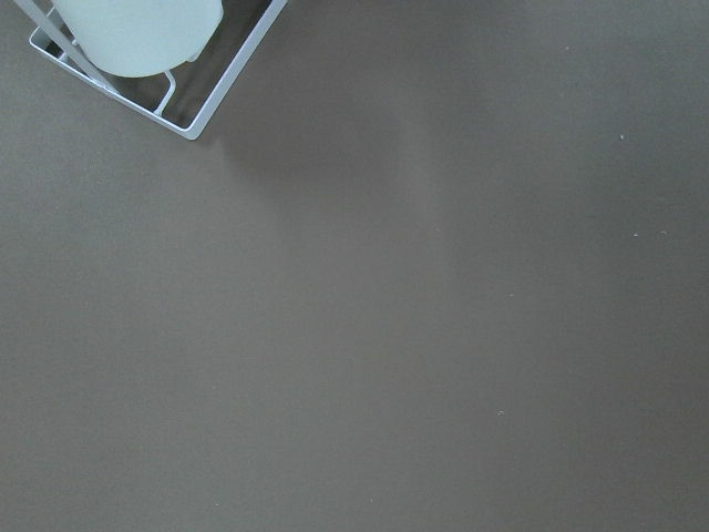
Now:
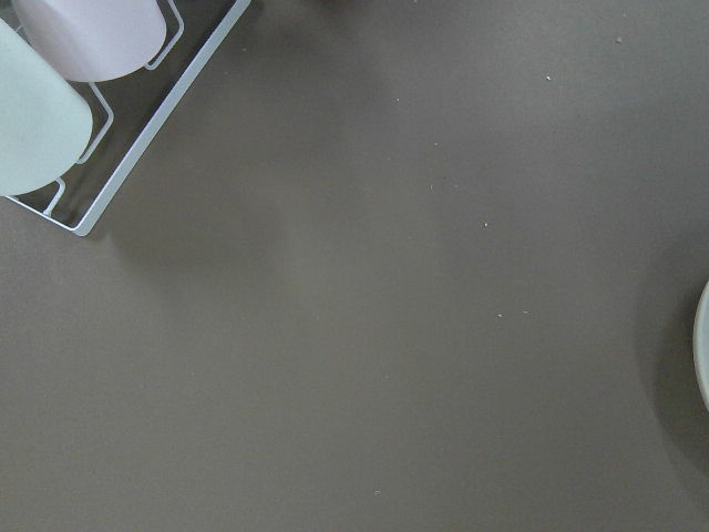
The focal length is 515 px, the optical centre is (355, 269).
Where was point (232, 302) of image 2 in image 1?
[347, 213]
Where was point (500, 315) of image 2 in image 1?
[636, 239]
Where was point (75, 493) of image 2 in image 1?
[188, 399]
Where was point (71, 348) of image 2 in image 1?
[182, 254]
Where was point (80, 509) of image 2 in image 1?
[193, 414]
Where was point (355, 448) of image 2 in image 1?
[475, 370]
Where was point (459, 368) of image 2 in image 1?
[589, 293]
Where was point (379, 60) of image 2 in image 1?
out of view
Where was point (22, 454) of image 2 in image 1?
[135, 358]
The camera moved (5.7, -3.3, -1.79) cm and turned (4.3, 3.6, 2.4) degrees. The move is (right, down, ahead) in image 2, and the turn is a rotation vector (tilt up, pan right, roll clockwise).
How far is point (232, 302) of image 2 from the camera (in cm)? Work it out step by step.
Match in image 1: (347, 213)
Lens distortion: small
With the camera's turn undone = (347, 213) rotated by (-4.3, -3.6, -2.4) degrees = (313, 253)
Parallax in x = 313 − 232 = 81 px
Pixels from centre = 313 − 355 = -42 px
Depth = (focal length × move right − pixels from centre × move ahead) / parallax = (515 × 5.7 − (-42) × (-1.79)) / 81 = (2935.5 − 75.18) / 81 = 2860.32 / 81 = 35.3 cm
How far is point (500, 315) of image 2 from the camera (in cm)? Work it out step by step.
Match in image 1: (636, 239)
Lens distortion: small
With the camera's turn undone = (636, 239) rotated by (-4.3, -3.6, -2.4) degrees = (594, 267)
Parallax in x = 594 − 500 = 94 px
Pixels from centre = 594 − 355 = 239 px
Depth = (focal length × move right − pixels from centre × move ahead) / parallax = (515 × 5.7 − 239 × (-1.79)) / 94 = (2935.5 − (-427.81)) / 94 = 3363.31 / 94 = 35.8 cm
